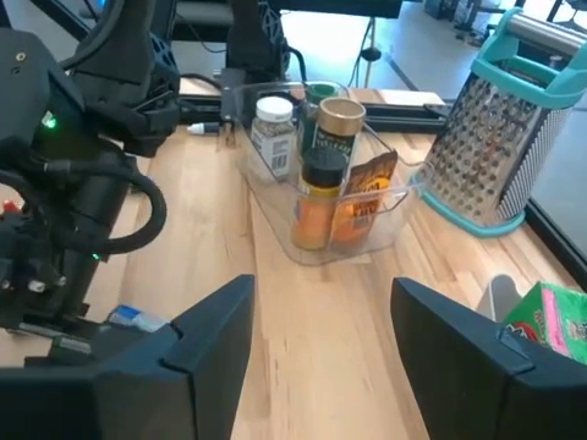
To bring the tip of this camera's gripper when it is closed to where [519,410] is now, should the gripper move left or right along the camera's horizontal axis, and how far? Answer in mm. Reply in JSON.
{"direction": "right", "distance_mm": 21}

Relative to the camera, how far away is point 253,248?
460 mm

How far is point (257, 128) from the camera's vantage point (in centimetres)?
50.7

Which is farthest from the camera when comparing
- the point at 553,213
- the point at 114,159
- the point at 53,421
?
the point at 553,213

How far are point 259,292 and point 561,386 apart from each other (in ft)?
1.228

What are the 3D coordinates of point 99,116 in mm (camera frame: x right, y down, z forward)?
(-126, -67, 259)

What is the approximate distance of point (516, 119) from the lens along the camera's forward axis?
44.6cm

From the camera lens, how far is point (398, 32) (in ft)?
14.056

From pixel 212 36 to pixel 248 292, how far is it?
3.089 feet

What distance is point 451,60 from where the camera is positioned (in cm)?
379.7

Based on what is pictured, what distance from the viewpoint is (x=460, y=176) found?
1.696 ft

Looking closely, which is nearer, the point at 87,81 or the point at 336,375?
the point at 87,81

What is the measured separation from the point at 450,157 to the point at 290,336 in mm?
323

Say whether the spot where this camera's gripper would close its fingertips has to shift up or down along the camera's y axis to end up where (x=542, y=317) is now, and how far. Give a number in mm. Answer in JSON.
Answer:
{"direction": "down", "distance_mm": 51}

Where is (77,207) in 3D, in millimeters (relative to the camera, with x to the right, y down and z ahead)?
(-138, -8, 253)

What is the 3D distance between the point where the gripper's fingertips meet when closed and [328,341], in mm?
289

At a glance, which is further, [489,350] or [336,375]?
[336,375]

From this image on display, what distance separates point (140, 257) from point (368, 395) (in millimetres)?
272

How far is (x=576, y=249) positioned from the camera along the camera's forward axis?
501 millimetres

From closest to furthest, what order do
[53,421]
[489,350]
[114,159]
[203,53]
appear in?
[53,421]
[489,350]
[114,159]
[203,53]

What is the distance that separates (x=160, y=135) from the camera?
0.292 meters

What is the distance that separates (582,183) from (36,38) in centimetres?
285.0

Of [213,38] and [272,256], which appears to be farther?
[213,38]

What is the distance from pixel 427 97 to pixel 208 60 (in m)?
0.483

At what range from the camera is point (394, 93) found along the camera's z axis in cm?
83.2

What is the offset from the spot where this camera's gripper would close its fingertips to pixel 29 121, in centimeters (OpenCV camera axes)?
(-14.1, -6.8, 8.6)

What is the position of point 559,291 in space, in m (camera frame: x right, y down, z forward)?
(0.198, 0.053, 0.293)
